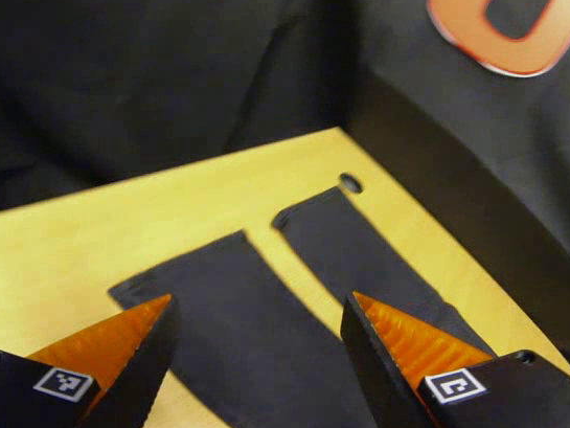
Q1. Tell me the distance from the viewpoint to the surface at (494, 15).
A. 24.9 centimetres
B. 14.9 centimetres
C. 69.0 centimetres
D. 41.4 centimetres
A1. D

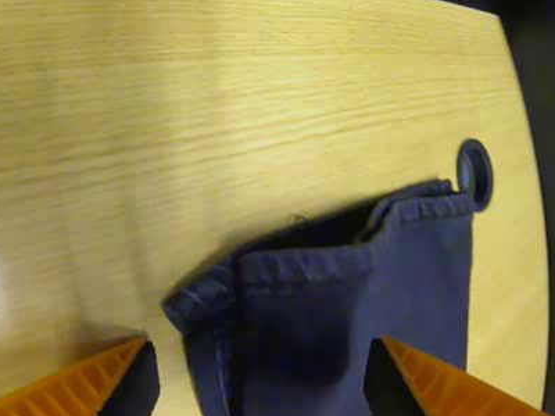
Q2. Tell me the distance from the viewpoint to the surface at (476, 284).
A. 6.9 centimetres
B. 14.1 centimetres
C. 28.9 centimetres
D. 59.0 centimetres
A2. C

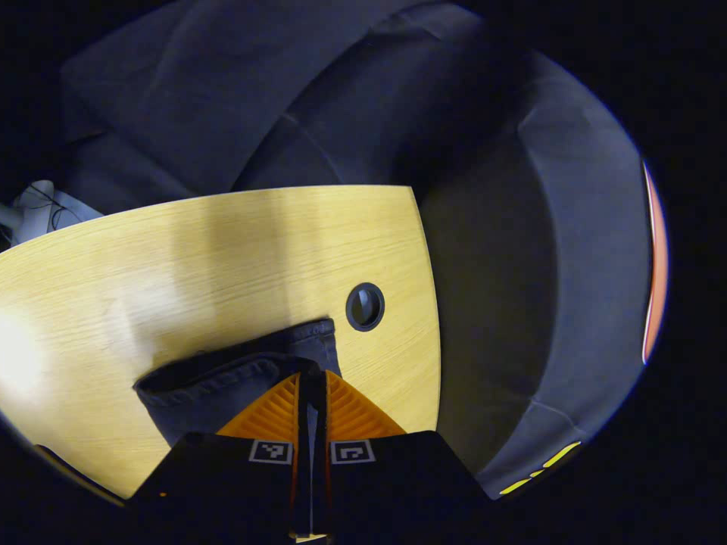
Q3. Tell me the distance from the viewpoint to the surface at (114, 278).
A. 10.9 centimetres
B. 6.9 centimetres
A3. A

